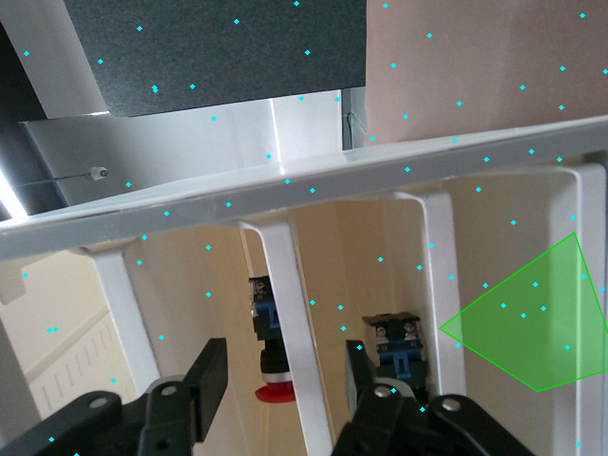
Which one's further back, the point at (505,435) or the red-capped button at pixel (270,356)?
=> That's the red-capped button at pixel (270,356).
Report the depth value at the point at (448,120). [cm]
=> Close to 32.0 cm.
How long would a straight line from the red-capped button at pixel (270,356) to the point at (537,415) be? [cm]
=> I'd say 16.6 cm.
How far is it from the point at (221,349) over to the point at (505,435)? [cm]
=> The distance is about 10.3 cm.
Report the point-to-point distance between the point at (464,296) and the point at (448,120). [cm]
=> approx 17.1 cm
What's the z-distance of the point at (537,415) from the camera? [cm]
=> Looks like 22.1 cm.
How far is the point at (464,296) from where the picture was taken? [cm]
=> The depth is 22.1 cm.
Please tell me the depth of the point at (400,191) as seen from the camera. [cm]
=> I'd estimate 15.0 cm.
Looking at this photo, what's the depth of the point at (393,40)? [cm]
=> I'd say 42.0 cm.
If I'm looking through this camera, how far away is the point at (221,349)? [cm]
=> Somewhere near 15.0 cm.
